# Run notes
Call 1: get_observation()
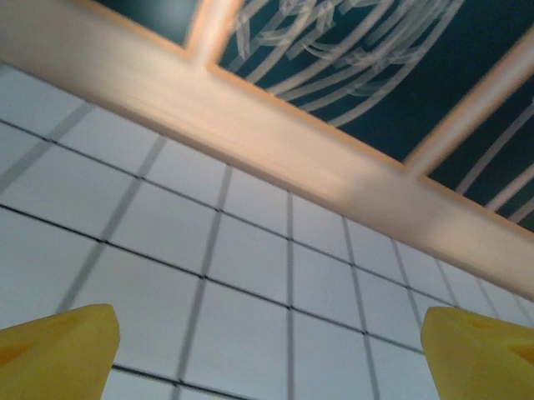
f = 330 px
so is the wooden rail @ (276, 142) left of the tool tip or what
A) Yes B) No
B
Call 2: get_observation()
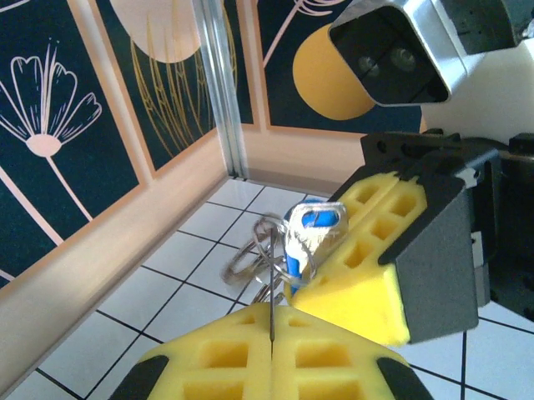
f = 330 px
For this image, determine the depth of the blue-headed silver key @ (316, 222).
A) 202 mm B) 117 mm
B
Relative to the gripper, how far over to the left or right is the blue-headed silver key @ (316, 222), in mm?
right by 17 mm
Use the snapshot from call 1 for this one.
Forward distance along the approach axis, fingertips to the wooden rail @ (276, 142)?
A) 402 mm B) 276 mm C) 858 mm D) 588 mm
A
